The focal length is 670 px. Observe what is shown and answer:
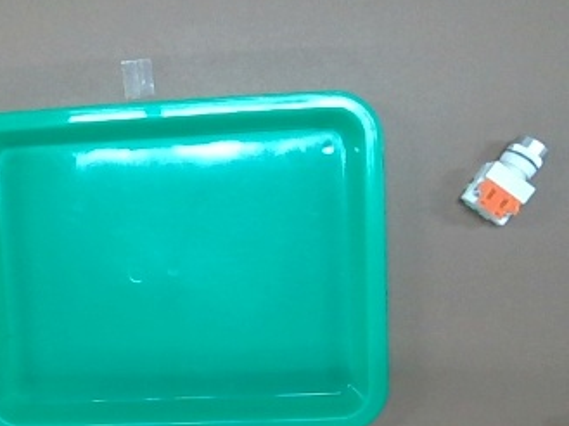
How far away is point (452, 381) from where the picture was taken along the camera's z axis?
558 millimetres

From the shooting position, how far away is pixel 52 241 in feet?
1.75

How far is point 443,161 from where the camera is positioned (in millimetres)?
558

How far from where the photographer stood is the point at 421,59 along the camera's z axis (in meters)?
0.56

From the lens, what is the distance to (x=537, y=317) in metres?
0.56

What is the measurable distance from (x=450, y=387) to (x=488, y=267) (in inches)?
3.98

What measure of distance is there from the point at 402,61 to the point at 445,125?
60 mm

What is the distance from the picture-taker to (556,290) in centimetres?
56.5

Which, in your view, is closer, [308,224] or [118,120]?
[118,120]

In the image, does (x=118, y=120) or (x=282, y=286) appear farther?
(x=282, y=286)

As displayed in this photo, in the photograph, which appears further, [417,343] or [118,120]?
[417,343]

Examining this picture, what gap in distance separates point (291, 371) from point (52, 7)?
13.80 inches

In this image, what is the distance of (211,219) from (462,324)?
220 mm

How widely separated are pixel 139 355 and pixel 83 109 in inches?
7.96

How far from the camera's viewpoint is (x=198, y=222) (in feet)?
1.78

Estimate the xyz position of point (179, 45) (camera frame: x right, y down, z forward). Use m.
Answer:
(-0.085, -0.131, 0.542)

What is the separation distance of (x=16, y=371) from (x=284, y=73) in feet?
1.08

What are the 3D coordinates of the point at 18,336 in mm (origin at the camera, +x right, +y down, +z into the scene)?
(-223, 103, 531)

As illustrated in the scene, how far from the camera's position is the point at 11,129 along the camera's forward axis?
506 millimetres

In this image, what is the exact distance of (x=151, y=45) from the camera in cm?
54.1

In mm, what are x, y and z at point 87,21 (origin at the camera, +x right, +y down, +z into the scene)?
(-158, -152, 537)
